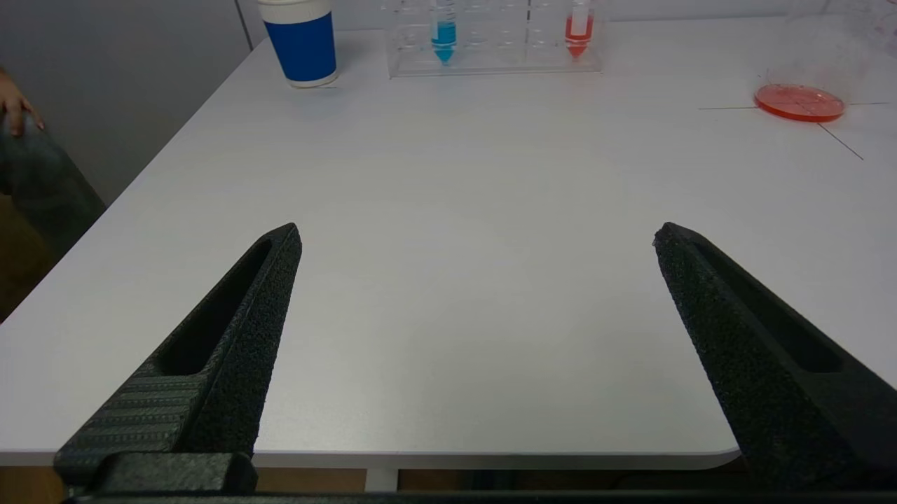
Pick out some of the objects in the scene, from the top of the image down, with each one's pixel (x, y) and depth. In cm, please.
- tube with red liquid: [579, 22], 47.5 cm
- tube with blue liquid: [443, 30], 49.1 cm
- blue paper cup: [300, 32], 45.8 cm
- clear plastic tube rack: [425, 37], 50.6 cm
- clear flask with red liquid: [825, 49], 41.3 cm

